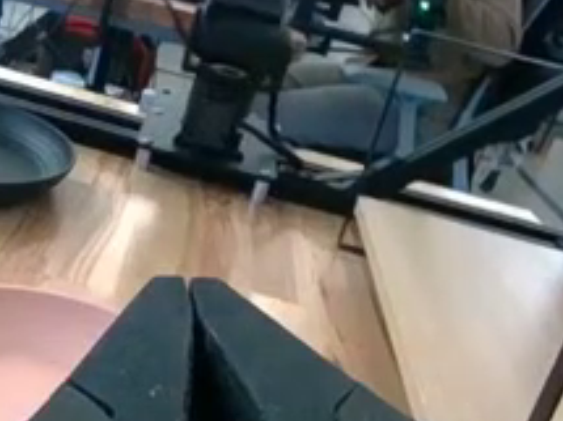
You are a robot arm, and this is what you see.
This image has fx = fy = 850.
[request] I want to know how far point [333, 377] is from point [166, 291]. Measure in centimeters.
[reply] As the crow flies, point [333, 377] to point [166, 291] is 2.7 cm.
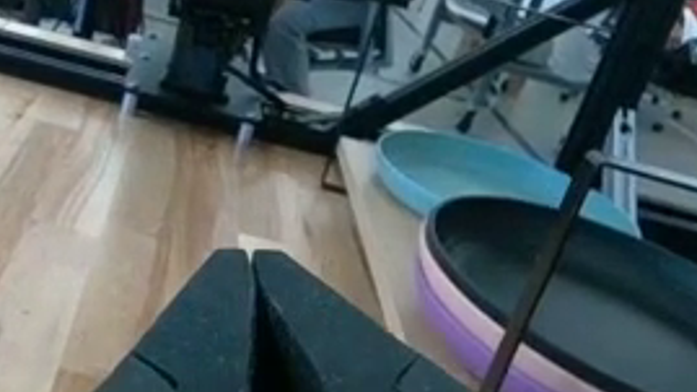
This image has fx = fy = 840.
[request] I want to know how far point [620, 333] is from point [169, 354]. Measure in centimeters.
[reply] As the crow flies, point [620, 333] to point [169, 354] is 43.1 cm.
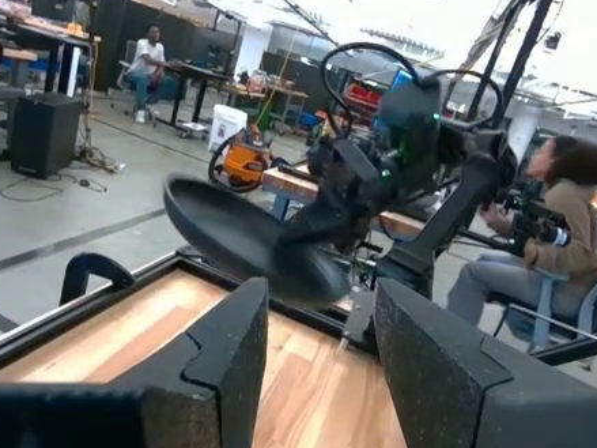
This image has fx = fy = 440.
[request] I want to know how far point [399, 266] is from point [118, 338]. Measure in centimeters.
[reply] As the crow flies, point [399, 266] to point [118, 338] is 39.5 cm.
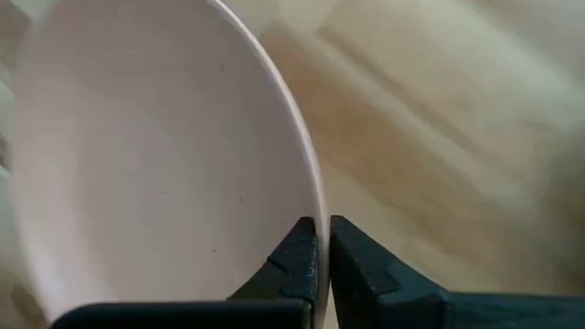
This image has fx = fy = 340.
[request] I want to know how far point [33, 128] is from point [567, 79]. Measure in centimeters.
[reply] As the crow flies, point [33, 128] to point [567, 79] is 24.4 cm.
